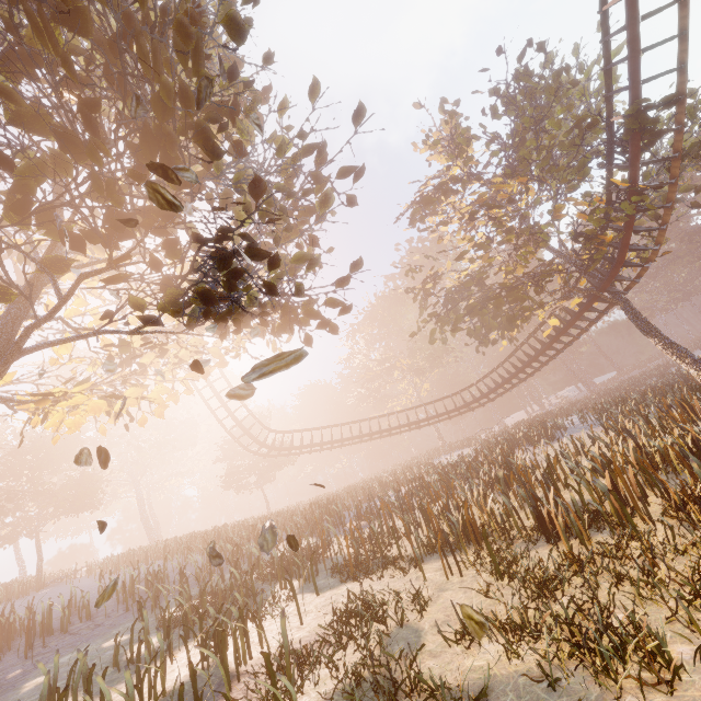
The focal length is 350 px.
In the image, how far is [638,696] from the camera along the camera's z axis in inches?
121

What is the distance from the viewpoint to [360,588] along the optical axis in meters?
7.57

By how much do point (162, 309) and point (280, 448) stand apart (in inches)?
900

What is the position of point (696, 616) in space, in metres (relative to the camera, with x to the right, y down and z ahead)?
(3.68, 2.83, 3.73)

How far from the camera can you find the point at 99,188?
4215 millimetres

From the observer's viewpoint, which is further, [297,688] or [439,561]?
[439,561]

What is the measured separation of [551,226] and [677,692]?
14416 mm

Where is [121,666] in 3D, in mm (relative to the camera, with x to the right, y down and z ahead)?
(-4885, 6727, 7461)

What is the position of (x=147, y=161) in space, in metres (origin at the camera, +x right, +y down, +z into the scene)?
(-2.72, -2.53, 4.69)

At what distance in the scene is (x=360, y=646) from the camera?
5102 mm

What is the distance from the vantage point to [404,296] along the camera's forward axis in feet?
174

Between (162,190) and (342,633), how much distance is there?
673 centimetres

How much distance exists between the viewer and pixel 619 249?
15.5 metres

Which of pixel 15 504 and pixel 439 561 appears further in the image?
pixel 15 504

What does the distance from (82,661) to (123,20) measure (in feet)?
30.5

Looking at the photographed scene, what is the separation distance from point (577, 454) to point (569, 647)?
13114 millimetres

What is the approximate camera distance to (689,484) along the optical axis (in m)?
7.05

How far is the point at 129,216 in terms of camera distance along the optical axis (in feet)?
16.0

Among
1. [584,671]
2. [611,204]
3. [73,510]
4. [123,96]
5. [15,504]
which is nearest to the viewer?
[584,671]

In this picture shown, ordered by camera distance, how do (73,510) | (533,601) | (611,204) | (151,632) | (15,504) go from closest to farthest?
(533,601) < (151,632) < (611,204) < (15,504) < (73,510)

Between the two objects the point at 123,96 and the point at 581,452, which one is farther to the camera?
the point at 581,452

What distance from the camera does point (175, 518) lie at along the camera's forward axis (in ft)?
251

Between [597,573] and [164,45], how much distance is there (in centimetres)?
924
